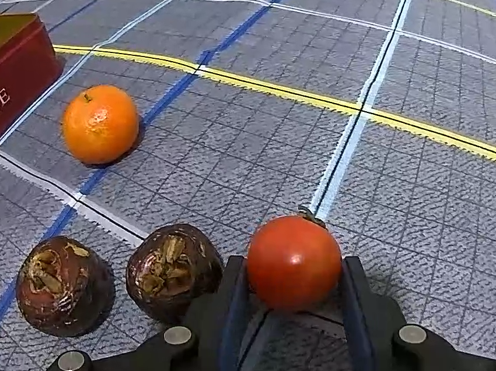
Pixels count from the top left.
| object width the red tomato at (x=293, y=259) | 3 cm |
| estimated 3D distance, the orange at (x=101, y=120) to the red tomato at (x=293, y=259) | 11 cm |
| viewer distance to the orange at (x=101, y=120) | 15 cm |
